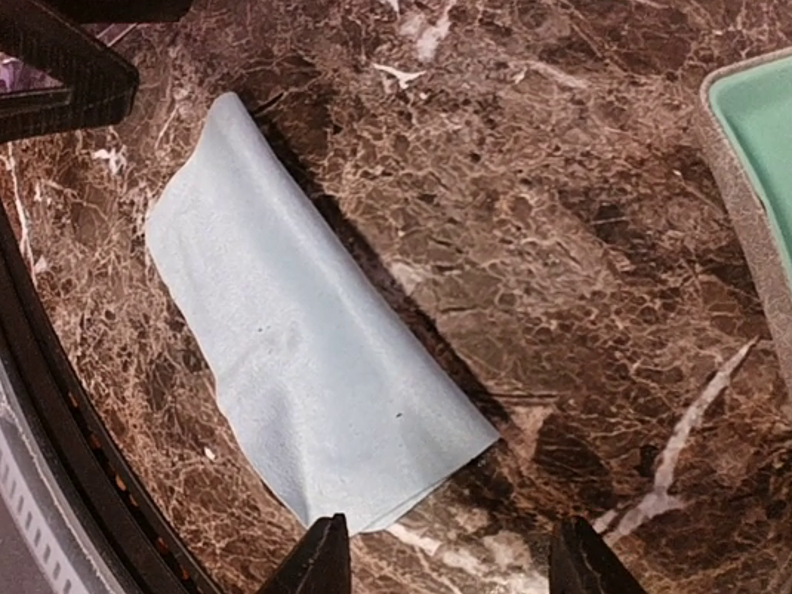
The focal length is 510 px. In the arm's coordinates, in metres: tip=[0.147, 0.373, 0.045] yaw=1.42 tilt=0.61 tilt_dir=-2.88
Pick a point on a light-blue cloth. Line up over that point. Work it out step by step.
Light-blue cloth: pixel (351, 422)
Where the gripper would land: (486, 492)
Error right in the image: about -0.036 m
Error up in the image: about 0.018 m
Image right, in the arm's axes = (cos(yaw), sin(yaw)) = (cos(1.42), sin(1.42)) = (0.150, 0.989)
Image up, in the arm's axes = (-sin(yaw), cos(yaw)) = (-0.989, 0.150)
Move = error right * image right + error up * image up = -0.036 * (0.150, 0.989) + 0.018 * (-0.989, 0.150) = (-0.023, -0.033) m
New position = tip + move = (0.147, 0.373) + (-0.023, -0.033) = (0.124, 0.340) m
Length of the move = sqrt((-0.023)^2 + (-0.033)^2) = 0.040 m
Already lined up (within 0.02 m)? 0.040 >= 0.02, so no
